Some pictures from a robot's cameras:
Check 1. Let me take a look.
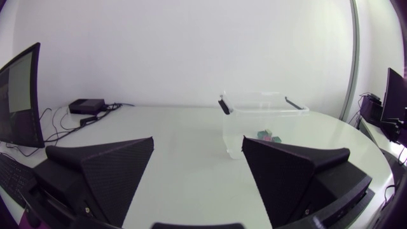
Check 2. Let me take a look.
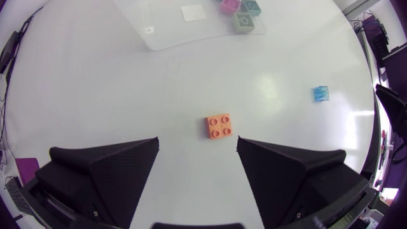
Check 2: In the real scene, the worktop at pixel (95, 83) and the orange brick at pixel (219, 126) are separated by 21 centimetres, point to point.
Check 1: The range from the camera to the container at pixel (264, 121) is 36 centimetres.
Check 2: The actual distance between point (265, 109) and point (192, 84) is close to 13 centimetres.
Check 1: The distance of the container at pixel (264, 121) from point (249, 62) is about 48 centimetres.
